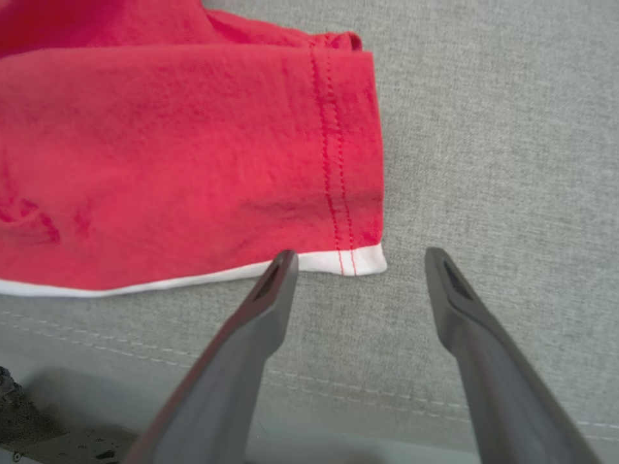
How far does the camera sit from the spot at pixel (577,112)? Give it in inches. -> 4.5 in
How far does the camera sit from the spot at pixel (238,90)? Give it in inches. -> 4.0 in
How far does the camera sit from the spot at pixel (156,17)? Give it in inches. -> 4.9 in
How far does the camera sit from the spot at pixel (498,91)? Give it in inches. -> 4.7 in
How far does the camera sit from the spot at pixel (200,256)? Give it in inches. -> 4.6 in
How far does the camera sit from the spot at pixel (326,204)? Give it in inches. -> 4.1 in
